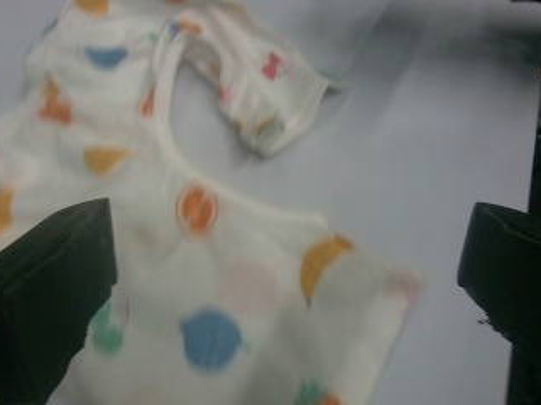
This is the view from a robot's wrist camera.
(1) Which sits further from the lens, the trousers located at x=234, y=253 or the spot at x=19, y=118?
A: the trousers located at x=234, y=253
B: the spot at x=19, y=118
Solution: B: the spot at x=19, y=118
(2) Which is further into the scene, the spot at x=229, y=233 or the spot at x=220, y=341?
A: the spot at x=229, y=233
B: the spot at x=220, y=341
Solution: A: the spot at x=229, y=233
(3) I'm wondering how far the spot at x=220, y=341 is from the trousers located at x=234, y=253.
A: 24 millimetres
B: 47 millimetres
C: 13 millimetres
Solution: B: 47 millimetres
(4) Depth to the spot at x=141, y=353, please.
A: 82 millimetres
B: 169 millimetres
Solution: B: 169 millimetres
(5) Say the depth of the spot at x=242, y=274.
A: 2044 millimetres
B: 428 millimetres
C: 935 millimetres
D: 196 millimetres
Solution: D: 196 millimetres
